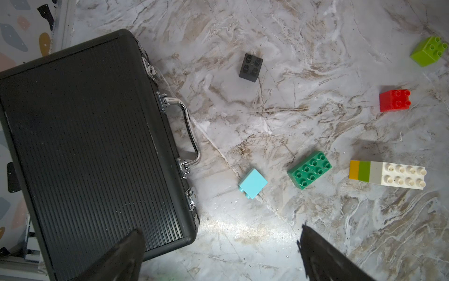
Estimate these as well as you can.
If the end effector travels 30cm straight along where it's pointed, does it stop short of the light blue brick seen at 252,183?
no
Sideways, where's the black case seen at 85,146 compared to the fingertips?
18.7cm left, approximately.
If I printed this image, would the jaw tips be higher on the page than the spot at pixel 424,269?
Yes.
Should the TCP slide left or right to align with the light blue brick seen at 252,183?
I'd say right.
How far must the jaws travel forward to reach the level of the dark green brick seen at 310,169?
Roughly 15.8cm.
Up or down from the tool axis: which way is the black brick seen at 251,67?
To aim directly at the black brick seen at 251,67, the end effector must shift, in its own frame, up.
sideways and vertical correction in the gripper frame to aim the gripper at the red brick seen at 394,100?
In gripper coordinates, pointing the fingers straight at the red brick seen at 394,100 calls for a shift of 29.8cm right and 3.2cm up.
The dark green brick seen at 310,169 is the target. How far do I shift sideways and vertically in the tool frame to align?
It's 14.9cm right and 6.4cm down in the gripper's frame.
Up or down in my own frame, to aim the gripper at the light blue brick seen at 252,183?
In the tool frame, pointing straight at the light blue brick seen at 252,183 requires the gripper to move down.
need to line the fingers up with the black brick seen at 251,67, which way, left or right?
The black brick seen at 251,67? right.
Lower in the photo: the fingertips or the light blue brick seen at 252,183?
The fingertips are lower in the photo.
